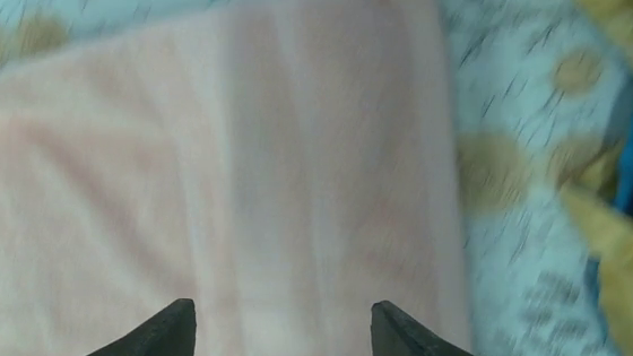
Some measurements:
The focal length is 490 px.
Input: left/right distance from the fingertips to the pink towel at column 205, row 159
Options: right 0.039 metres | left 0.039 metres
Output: left 0.039 metres
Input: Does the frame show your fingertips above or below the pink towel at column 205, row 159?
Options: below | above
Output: below
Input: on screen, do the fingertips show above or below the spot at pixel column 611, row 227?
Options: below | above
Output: below
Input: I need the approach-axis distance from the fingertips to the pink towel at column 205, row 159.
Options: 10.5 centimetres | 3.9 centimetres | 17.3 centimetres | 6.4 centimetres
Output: 10.5 centimetres
